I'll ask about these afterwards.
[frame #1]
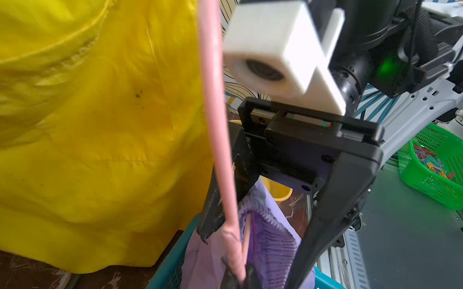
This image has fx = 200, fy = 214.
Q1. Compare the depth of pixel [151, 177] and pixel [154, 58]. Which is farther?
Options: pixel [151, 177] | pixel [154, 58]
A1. pixel [151, 177]

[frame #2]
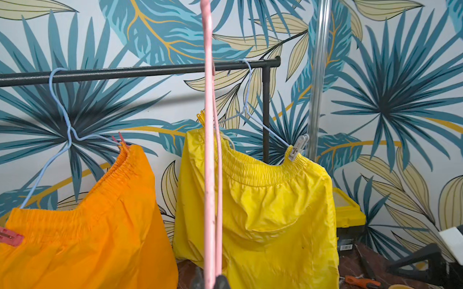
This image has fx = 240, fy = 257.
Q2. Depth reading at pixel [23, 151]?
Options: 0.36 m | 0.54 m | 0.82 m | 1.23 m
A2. 0.54 m

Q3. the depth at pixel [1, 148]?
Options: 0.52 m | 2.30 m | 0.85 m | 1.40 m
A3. 0.52 m

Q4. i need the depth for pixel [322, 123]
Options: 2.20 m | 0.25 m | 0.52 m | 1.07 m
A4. 1.07 m

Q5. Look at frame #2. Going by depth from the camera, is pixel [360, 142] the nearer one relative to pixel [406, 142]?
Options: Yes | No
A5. No

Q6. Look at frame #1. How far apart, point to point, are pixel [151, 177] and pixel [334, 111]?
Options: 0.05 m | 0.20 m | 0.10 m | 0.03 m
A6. 0.20 m

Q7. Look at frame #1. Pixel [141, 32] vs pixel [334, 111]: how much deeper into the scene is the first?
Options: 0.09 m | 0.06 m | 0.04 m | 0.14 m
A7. 0.04 m

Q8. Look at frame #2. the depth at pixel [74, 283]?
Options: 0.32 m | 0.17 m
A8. 0.32 m

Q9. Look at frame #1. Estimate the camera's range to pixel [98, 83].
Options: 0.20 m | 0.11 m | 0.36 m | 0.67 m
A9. 0.20 m

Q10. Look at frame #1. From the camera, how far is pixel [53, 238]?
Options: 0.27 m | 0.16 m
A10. 0.27 m

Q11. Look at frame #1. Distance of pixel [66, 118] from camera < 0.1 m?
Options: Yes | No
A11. No

